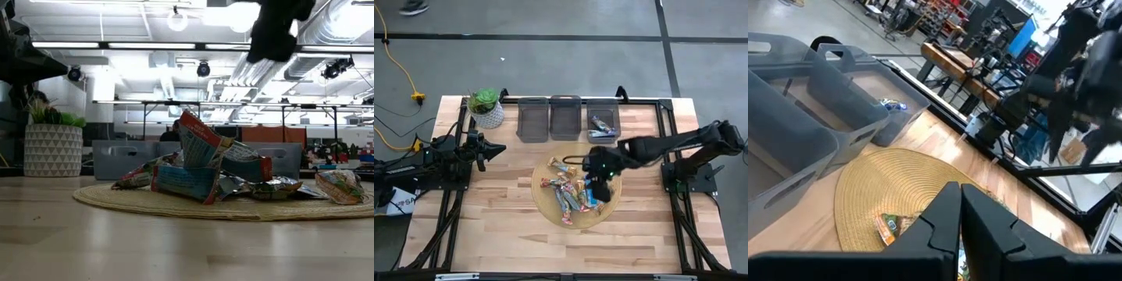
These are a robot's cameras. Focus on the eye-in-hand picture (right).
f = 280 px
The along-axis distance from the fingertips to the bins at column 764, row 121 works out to 201 millimetres.
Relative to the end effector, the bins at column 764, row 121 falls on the left.
